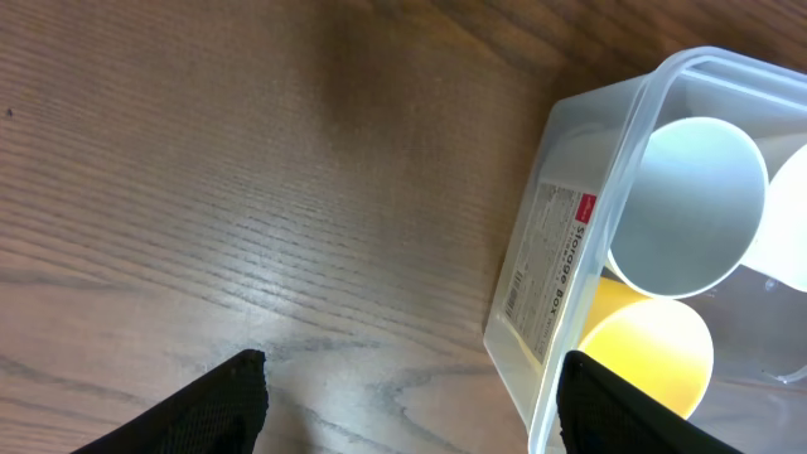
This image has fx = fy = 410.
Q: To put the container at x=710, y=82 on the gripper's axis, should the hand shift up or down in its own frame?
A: up
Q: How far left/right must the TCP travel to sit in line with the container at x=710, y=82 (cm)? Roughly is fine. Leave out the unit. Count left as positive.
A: -12
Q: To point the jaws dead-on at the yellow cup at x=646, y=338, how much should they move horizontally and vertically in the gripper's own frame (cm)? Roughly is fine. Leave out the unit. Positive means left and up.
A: -11, -6
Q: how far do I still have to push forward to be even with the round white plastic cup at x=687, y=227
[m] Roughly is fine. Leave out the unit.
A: 0.11
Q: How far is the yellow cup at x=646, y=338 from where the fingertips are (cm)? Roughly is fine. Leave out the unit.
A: 15
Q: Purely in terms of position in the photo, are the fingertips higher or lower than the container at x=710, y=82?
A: Lower.
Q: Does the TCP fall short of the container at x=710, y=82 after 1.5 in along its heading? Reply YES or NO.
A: YES.
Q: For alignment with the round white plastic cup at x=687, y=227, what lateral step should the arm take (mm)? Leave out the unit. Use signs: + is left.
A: -141
